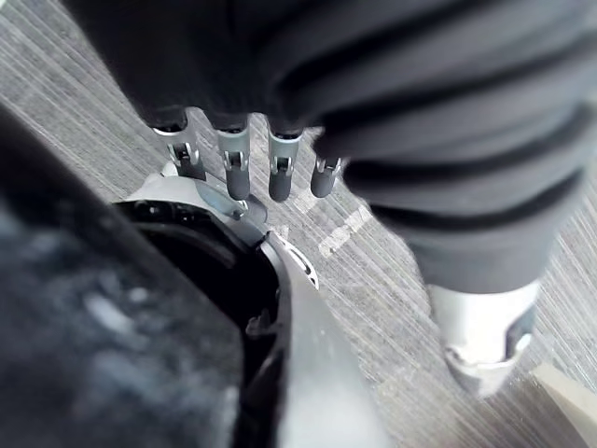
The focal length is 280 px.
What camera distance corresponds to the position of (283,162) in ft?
0.522

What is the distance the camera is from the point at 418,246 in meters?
0.086

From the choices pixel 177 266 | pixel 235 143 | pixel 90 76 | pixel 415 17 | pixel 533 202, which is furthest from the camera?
pixel 90 76

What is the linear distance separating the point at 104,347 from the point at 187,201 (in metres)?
0.113

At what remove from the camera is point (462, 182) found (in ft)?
0.210

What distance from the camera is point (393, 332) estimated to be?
812 mm

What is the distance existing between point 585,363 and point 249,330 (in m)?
1.312

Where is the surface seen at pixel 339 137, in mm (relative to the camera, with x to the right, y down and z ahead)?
(7, -23, 68)

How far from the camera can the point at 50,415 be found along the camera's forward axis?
3.6cm

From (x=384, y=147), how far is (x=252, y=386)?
5.8 cm

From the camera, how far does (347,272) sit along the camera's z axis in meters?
0.744

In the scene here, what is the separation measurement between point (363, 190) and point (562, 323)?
44.29 inches

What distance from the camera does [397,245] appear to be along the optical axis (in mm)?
737

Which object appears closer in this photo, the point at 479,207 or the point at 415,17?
the point at 415,17

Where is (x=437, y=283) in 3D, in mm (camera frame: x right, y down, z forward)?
(44, 17, 96)

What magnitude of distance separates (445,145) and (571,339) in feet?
3.923

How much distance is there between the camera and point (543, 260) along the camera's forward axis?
0.085 meters

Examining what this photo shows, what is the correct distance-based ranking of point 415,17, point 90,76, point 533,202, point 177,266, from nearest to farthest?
point 415,17 < point 533,202 < point 177,266 < point 90,76

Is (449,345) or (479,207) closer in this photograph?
(479,207)

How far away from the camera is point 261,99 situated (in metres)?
0.069

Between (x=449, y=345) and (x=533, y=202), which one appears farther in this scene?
(x=449, y=345)

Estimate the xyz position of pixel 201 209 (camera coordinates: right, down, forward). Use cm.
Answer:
(-4.6, -1.0, 12.3)

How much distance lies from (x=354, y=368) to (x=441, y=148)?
0.067 m
